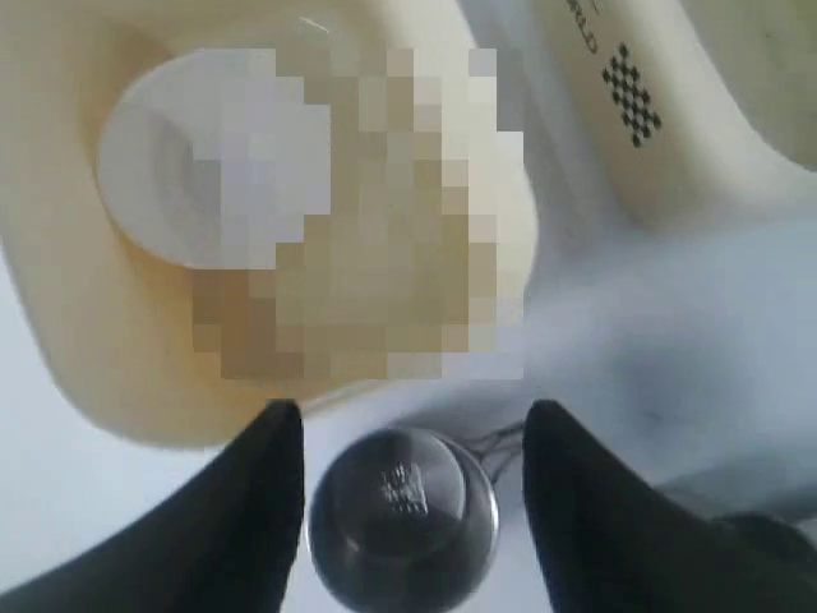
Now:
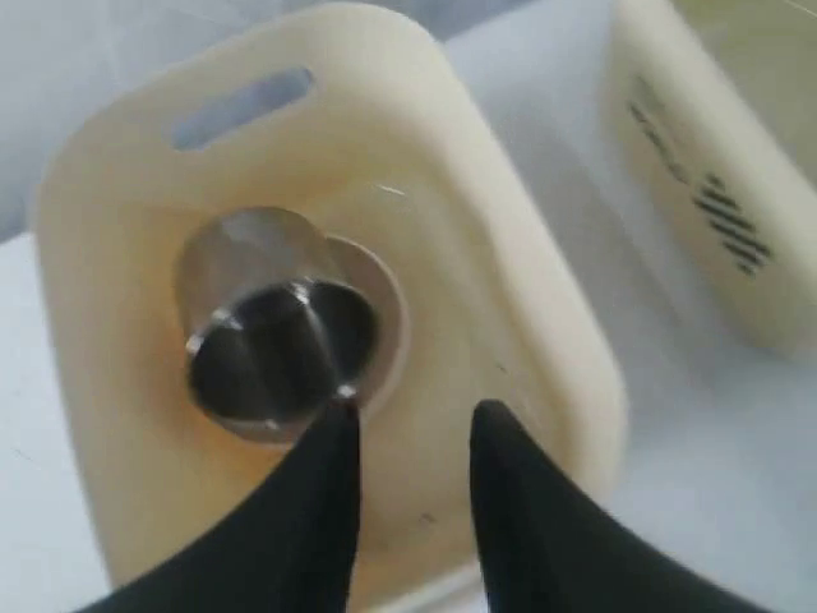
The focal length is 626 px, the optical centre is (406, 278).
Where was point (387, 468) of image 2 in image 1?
[291, 297]
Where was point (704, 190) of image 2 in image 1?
[612, 61]
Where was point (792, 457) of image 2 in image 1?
[643, 313]
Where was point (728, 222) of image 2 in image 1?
[628, 94]
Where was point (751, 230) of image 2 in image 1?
[646, 100]
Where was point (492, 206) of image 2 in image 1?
[421, 45]
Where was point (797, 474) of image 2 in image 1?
[645, 327]
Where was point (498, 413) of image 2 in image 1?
on the gripper
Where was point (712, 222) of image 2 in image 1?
[615, 95]
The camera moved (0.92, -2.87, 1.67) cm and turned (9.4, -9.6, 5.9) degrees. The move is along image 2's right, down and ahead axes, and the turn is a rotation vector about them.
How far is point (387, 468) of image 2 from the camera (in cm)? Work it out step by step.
In image 1: (291, 297)
Lens distortion: small
Corrected for the turn = (291, 297) rotated by (-9.4, 9.6, -5.9) degrees = (404, 407)
Disparity in y = 407 − 468 = -61 px
Pixels from centre = 407 − 278 = 129 px
Depth = (focal length × move down − pixels from centre × move ahead) ÷ disparity = (626 × (-2.87) − 129 × 1.67) ÷ (-61) = (-1796.62 − 215.43) ÷ (-61) = -2012.05 ÷ (-61) = 33.0 cm
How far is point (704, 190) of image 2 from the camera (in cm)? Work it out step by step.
In image 1: (612, 61)
Lens distortion: small
Corrected for the turn = (612, 61) rotated by (-9.4, 9.6, -5.9) degrees = (704, 135)
Disparity in y = 135 − 190 = -55 px
Pixels from centre = 135 − 278 = -143 px
Depth = (focal length × move down − pixels from centre × move ahead) ÷ disparity = (626 × (-2.87) − (-143) × 1.67) ÷ (-55) = (-1796.62 − (-238.81)) ÷ (-55) = -1557.81 ÷ (-55) = 28.3 cm
